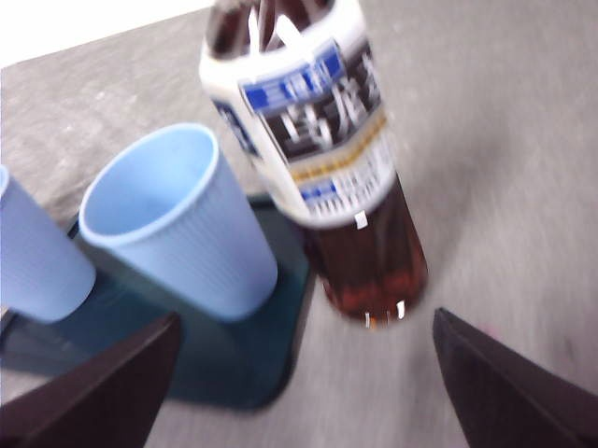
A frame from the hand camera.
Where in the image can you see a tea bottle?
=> 319,178
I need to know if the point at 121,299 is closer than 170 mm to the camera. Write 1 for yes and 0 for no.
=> 0
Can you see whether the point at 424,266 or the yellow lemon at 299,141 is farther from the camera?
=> yellow lemon not visible
